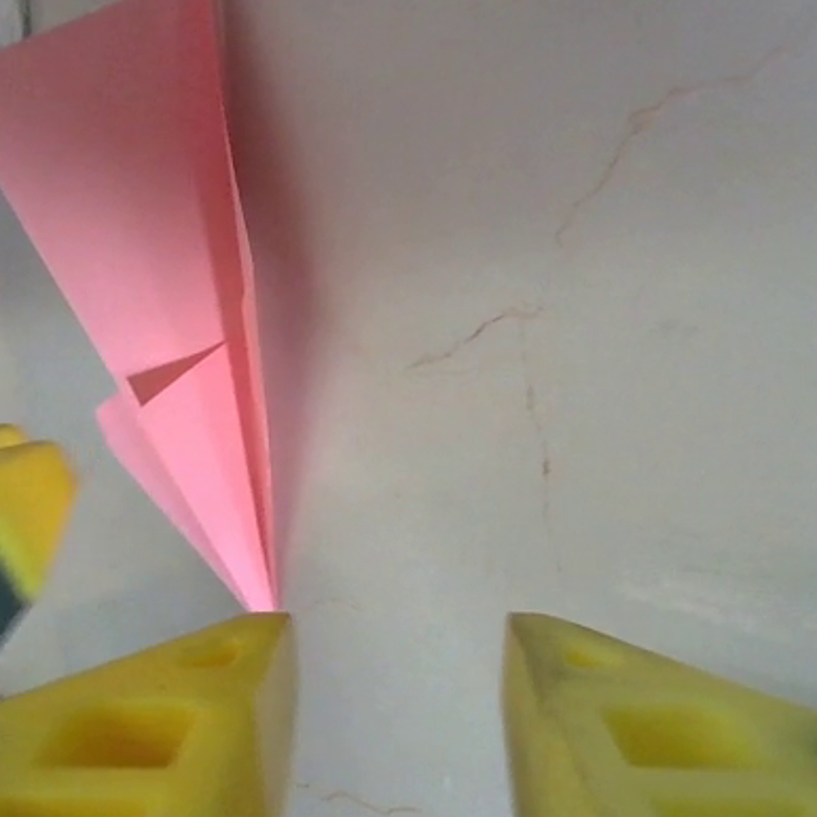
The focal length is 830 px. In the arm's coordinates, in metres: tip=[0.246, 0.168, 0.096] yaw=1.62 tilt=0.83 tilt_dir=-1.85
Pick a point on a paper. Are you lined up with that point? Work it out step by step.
Paper: pixel (94, 117)
Going straight down, the gripper lands at: (738, 467)
Offset right in the image ≈ -0.166 m
Offset up in the image ≈ 0.067 m
Image right, in the arm's axes = (cos(yaw), sin(yaw)) = (cos(1.62), sin(1.62)) = (-0.049, 0.999)
Image up, in the arm's axes = (-sin(yaw), cos(yaw)) = (-0.999, -0.049)
Move = offset right × image right + offset up × image up = -0.166 × (-0.049, 0.999) + 0.067 × (-0.999, -0.049) = (-0.059, -0.169) m
New position = tip + move = (0.246, 0.168) + (-0.059, -0.169) = (0.187, -0.001) m
Distance to move = √((-0.059)² + (-0.169)²) = 0.179 m
Lined up (within 0.02 m)? 0.179 ≥ 0.02, so no
